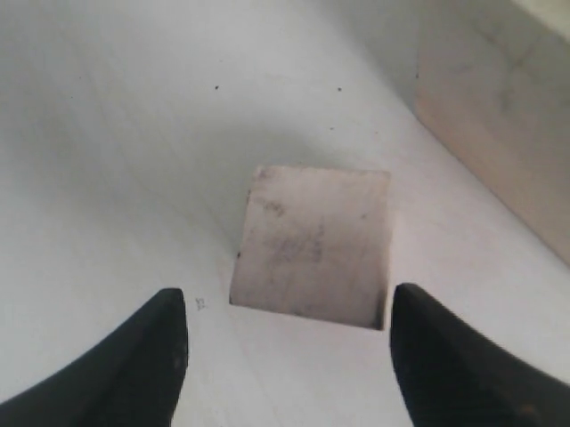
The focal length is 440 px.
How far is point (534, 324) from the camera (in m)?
0.129
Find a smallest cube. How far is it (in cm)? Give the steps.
Pixel: (313, 258)
Edges: (305, 317), (323, 169)
Size in pixels = √((323 − 305)² + (317 − 169)²) = 149 px
Actual size ≈ 3.9 cm
Distance = focal length × actual size ÷ size in pixels = 440 × 3.9 ÷ 149 = 11.5 cm
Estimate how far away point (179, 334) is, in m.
0.111
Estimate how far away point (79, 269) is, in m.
0.177
